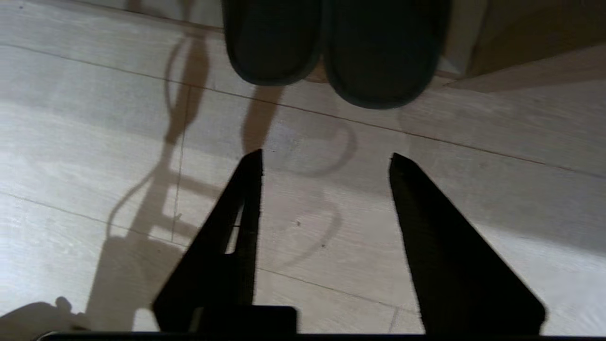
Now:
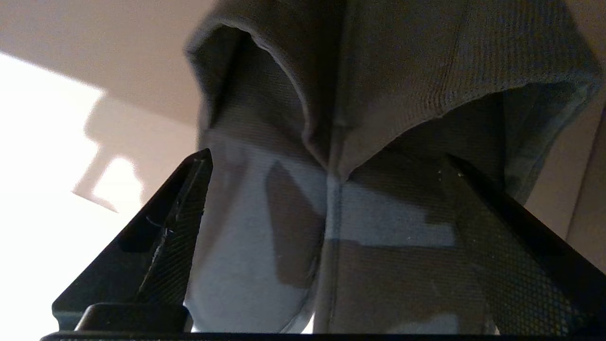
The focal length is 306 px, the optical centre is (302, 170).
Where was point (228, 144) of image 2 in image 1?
out of view
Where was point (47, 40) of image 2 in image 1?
out of view
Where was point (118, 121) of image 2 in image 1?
out of view
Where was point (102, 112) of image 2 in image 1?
out of view
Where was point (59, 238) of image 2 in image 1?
[116, 83]
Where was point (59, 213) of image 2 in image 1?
[109, 64]
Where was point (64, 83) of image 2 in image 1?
out of view
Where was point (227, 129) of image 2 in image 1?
out of view
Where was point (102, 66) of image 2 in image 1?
out of view
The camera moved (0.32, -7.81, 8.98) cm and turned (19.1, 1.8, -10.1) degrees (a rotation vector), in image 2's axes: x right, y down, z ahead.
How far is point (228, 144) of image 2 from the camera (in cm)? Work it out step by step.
Match in image 1: out of view, so can't triangulate
Depth by eye: about 15.2 cm
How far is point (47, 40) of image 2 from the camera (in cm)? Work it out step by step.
Match in image 1: out of view, so can't triangulate
Depth by eye: about 20.2 cm
